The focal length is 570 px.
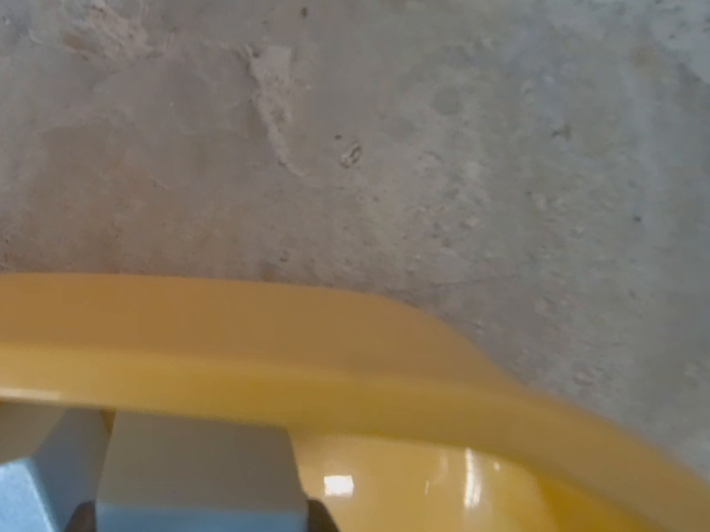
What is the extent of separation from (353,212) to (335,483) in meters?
0.055

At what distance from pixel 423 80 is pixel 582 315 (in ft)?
0.175

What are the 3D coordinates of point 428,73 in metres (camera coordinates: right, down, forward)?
(0.013, -0.034, 0.114)

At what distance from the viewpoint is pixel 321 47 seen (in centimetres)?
11.0

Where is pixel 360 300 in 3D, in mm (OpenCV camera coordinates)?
(0, 6, 115)

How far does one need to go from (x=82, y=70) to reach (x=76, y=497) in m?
0.078

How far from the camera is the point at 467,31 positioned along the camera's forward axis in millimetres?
112

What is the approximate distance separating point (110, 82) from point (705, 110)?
4.36 inches

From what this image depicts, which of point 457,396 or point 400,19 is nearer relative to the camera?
point 457,396

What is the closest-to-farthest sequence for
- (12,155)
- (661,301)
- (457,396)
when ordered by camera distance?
1. (457,396)
2. (12,155)
3. (661,301)

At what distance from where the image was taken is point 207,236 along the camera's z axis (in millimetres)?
117

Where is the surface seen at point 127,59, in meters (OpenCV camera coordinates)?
(-0.045, -0.039, 0.106)

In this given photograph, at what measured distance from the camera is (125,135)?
110 millimetres

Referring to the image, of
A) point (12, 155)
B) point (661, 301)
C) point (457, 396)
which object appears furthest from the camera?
point (661, 301)

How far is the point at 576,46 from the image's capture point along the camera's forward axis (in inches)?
4.55

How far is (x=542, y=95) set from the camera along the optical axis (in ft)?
0.385

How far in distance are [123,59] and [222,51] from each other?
2.0 centimetres

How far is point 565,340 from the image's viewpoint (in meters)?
0.131

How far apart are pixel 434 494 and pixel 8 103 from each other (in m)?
0.119

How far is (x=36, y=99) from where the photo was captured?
10.5cm

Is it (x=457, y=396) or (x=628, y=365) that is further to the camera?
(x=628, y=365)

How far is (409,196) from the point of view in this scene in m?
0.120
